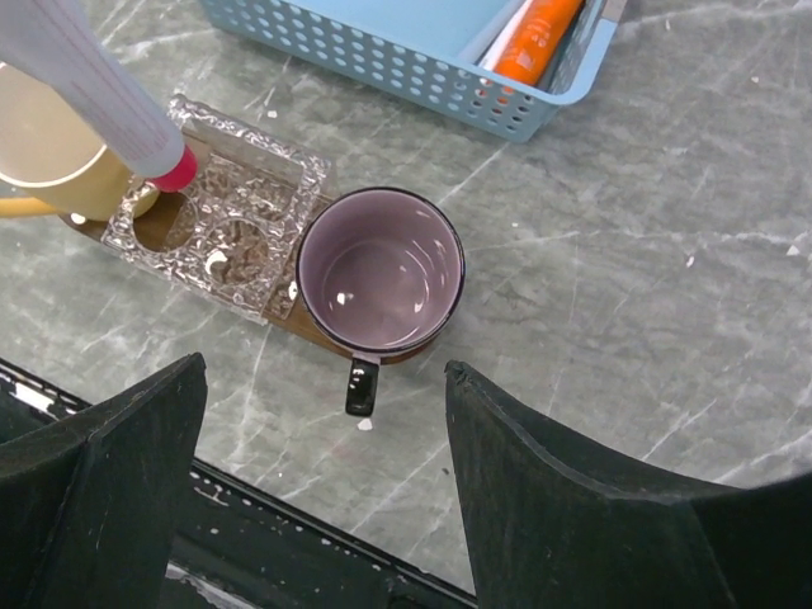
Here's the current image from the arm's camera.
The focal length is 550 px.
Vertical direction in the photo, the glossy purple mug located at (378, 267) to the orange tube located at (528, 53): up.
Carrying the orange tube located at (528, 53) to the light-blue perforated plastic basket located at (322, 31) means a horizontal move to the left in the frame.
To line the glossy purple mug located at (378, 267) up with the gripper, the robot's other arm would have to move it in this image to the left.
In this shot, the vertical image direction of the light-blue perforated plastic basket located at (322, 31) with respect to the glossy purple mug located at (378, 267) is up.
